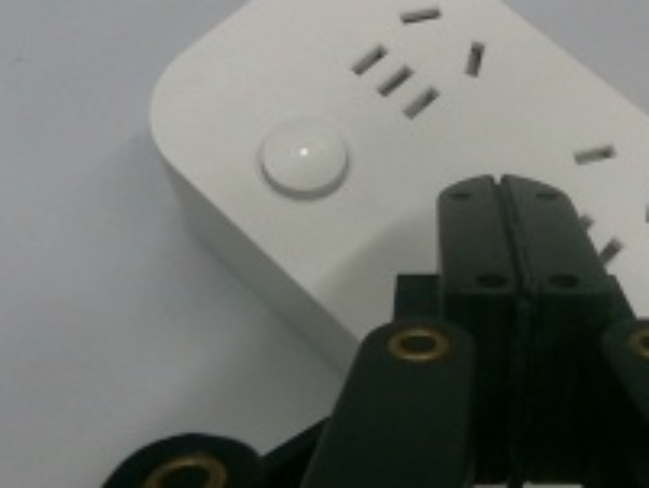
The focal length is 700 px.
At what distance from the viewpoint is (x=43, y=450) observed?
0.448 ft

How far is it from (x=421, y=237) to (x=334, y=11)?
1.91 inches

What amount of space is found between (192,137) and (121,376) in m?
0.049

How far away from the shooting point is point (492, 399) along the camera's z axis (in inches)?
3.19

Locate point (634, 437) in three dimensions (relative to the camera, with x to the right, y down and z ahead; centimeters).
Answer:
(3.0, 1.9, 6.3)

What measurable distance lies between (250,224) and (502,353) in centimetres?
5.3

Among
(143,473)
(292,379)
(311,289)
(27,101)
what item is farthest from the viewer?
(27,101)

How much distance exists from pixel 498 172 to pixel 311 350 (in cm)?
5.1

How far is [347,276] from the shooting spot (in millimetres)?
114

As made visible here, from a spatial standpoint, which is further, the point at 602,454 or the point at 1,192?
the point at 1,192

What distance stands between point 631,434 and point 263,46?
3.78 inches

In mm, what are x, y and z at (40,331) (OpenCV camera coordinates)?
(-54, 17, 146)

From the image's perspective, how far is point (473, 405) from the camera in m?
0.066

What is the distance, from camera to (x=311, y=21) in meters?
0.134

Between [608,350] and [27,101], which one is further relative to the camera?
[27,101]

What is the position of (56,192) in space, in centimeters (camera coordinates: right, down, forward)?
(-5.5, -1.1, 15.8)

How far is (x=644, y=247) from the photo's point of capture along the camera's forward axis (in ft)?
0.370

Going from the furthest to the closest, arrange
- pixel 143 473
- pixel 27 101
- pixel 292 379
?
pixel 27 101, pixel 292 379, pixel 143 473

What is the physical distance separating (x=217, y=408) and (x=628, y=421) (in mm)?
89

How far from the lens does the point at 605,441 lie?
7.1 cm

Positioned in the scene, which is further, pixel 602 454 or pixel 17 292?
pixel 17 292

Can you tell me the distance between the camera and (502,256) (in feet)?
0.278

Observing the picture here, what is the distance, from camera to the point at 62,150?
0.531 feet
